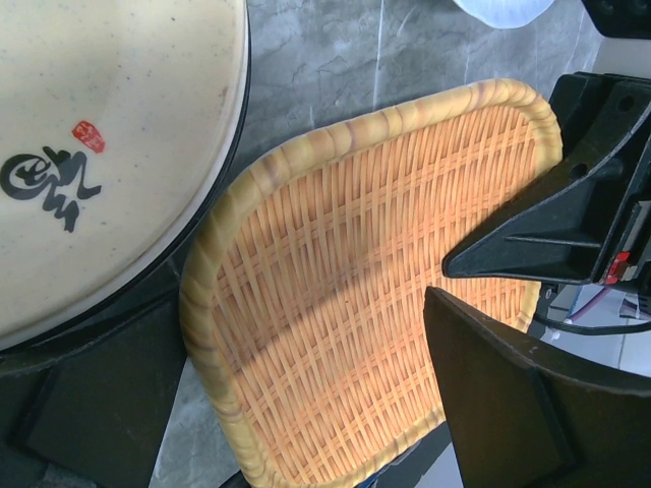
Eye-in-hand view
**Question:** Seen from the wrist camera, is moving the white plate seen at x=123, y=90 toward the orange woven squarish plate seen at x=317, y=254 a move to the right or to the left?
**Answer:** right

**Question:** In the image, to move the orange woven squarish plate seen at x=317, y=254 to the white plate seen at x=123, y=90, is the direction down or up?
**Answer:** up

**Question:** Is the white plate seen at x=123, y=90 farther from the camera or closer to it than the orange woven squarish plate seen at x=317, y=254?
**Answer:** closer

